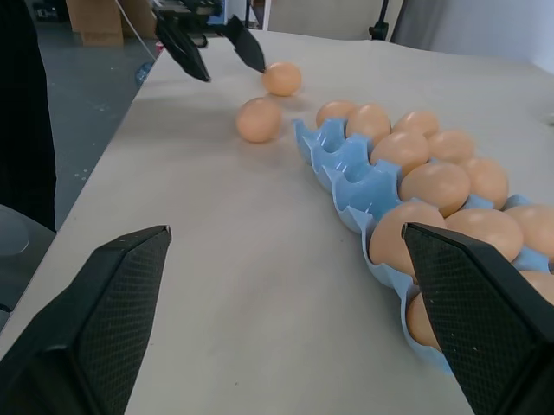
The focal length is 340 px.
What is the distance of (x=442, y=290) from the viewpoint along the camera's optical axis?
8.2 cm

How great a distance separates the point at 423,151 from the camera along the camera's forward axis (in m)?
0.28

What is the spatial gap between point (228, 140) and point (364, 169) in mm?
137

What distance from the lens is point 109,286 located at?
0.07 m

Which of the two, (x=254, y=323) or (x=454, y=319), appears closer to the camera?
(x=454, y=319)

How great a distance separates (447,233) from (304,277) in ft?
0.45

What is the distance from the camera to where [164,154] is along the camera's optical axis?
0.31 m

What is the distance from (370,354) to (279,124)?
23.2cm

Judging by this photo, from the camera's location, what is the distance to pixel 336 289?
211 millimetres

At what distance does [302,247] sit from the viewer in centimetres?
23.7

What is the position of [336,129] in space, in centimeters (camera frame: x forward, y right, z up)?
(33.0, 6.1, 7.3)

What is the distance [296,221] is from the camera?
10.19 inches

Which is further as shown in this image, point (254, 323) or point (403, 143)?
point (403, 143)

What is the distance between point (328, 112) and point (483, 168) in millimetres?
154

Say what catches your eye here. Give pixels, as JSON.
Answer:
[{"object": "carton", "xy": [344, 174]}]

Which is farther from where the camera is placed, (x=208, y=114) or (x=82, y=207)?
(x=208, y=114)

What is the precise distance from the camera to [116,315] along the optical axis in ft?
0.22

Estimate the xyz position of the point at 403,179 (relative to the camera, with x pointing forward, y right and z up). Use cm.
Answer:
(26.3, 10.1, 1.9)
